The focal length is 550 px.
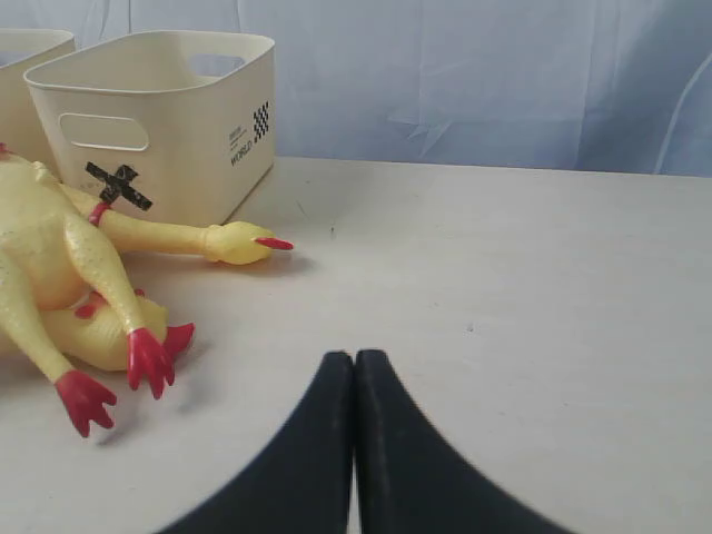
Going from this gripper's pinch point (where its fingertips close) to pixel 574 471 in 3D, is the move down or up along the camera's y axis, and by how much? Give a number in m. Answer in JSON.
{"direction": "down", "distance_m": 0.099}

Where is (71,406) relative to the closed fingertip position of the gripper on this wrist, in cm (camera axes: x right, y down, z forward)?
(-15.9, 6.0, 19.4)

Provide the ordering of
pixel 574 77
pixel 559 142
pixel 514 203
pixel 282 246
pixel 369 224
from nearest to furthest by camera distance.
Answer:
pixel 282 246 < pixel 369 224 < pixel 514 203 < pixel 574 77 < pixel 559 142

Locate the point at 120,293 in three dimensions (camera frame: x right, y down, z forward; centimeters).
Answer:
(-15.4, 3.3, 36.3)

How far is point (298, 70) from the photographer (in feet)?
2.547

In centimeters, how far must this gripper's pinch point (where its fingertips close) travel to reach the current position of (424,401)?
25.7

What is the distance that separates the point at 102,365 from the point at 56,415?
0.130 feet

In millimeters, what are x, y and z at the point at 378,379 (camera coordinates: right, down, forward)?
(5, 25, 100)

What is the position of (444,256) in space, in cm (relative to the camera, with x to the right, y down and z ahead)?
(8.4, 1.2, 51.0)

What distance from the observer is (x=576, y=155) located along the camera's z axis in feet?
2.554

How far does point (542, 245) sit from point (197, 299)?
32.2cm

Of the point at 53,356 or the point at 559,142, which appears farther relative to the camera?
the point at 559,142

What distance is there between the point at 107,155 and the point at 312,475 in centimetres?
48.7

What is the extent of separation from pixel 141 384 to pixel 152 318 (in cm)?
4.5

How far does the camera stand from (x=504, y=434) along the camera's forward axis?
34.0 cm

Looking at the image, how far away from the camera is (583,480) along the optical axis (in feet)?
1.029

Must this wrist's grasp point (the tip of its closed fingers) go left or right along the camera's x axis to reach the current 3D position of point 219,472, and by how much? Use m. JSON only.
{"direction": "left", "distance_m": 0.077}

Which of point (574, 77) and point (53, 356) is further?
point (574, 77)

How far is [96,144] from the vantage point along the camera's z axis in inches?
19.56

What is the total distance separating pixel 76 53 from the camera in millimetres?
551

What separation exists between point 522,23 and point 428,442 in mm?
723

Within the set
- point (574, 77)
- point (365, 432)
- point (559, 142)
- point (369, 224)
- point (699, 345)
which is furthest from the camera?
point (559, 142)

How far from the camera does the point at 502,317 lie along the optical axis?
1.428ft

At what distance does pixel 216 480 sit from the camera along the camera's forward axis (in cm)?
31.4

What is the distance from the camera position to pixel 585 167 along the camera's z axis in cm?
78.6

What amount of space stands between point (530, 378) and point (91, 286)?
30.6 centimetres

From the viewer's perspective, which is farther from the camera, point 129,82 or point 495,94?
point 495,94
